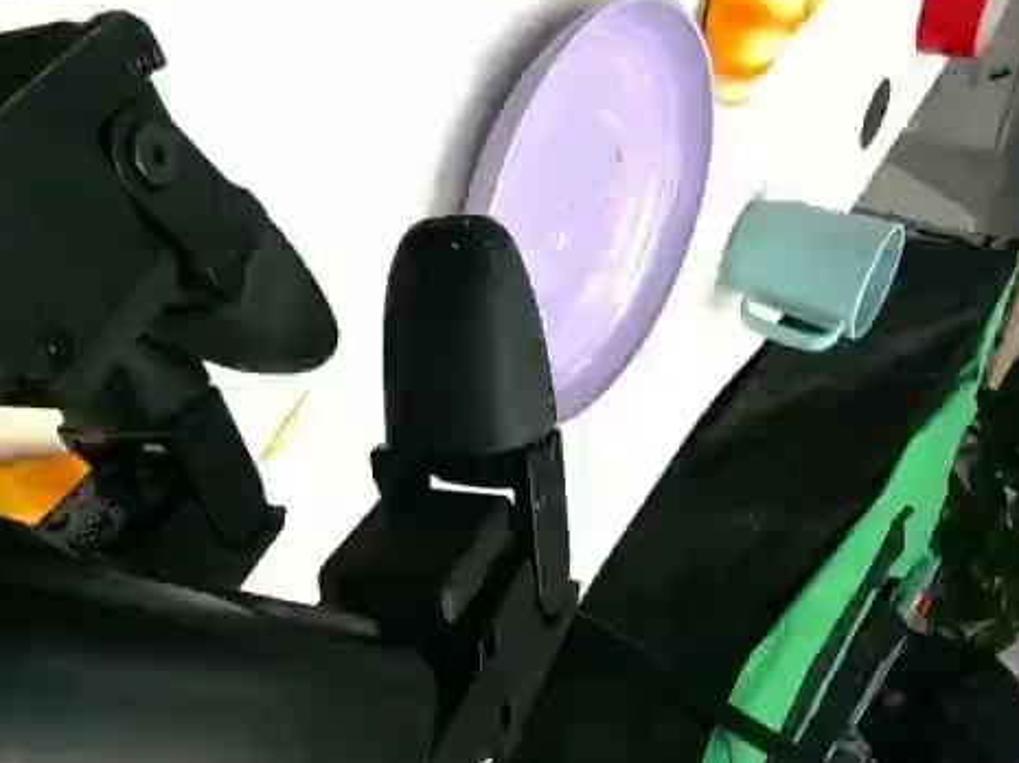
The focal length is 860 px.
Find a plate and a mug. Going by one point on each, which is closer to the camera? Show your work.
Plate: pixel (605, 178), depth ≈ 41.0 cm
Mug: pixel (814, 272), depth ≈ 54.4 cm
Compare the depths: 41.0 < 54.4
Closer to the camera: plate
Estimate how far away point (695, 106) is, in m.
0.41
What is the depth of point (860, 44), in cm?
61.6
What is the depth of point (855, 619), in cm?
113.2
